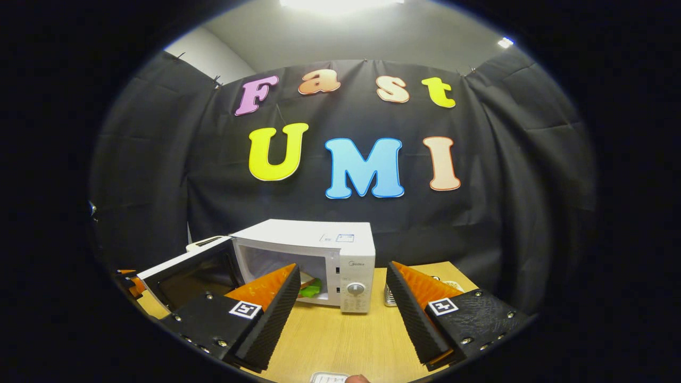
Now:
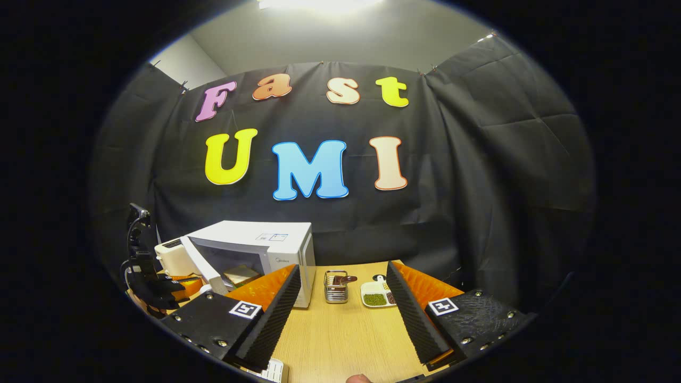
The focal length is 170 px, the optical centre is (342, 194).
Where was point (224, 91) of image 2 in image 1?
[265, 85]
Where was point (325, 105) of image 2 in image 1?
[377, 103]
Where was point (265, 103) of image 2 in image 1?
[314, 98]
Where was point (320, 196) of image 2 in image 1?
[375, 195]
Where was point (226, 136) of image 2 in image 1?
[273, 130]
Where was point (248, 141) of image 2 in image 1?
[298, 135]
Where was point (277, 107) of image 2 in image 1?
[326, 102]
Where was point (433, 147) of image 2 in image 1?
[482, 148]
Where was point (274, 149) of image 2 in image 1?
[327, 145]
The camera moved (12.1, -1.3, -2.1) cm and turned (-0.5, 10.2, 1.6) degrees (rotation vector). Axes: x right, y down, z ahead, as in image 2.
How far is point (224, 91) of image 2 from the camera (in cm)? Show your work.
Same point in image 1: (265, 85)
Lens distortion: too large to triangulate
Estimated depth: about 70.5 cm
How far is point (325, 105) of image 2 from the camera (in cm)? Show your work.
Same point in image 1: (377, 103)
Lens distortion: too large to triangulate
Estimated depth: about 79.4 cm
